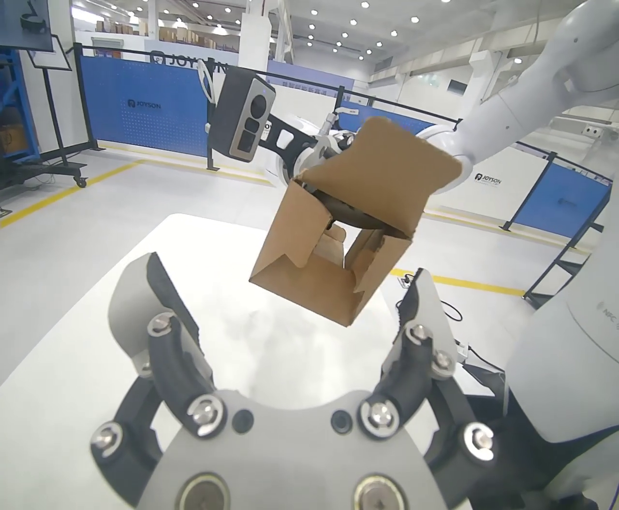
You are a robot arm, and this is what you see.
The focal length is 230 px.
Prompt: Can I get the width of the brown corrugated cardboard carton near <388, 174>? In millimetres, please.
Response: 77 mm

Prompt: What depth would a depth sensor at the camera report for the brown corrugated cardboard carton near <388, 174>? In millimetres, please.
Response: 95 mm

